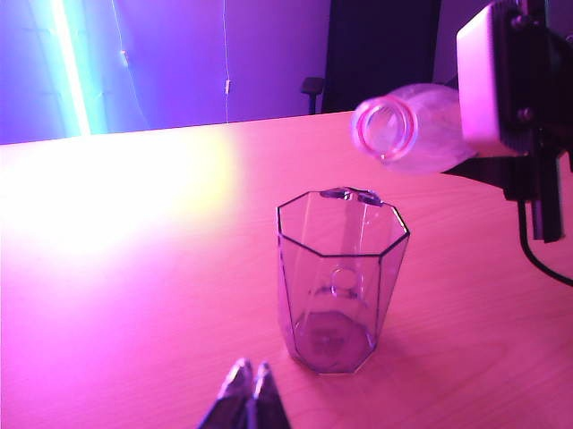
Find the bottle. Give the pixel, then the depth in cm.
(414, 130), 21.8cm
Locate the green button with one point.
No green button visible
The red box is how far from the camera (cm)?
Not in the image
